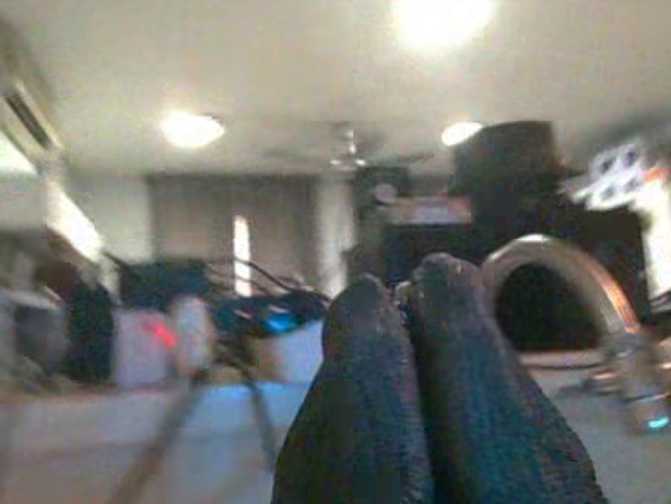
In camera coordinates, the spot at pixel (x=561, y=249) has a depth of 379 millimetres.
Measured in 3D, the distance from the spot at pixel (x=171, y=308) to the spot at pixel (x=258, y=422) is 127 millimetres.
The estimated depth of the spot at pixel (x=258, y=422) from the camera is 477 millimetres.
Seen from the camera, the spot at pixel (x=442, y=199) lies at a depth of 768 millimetres.
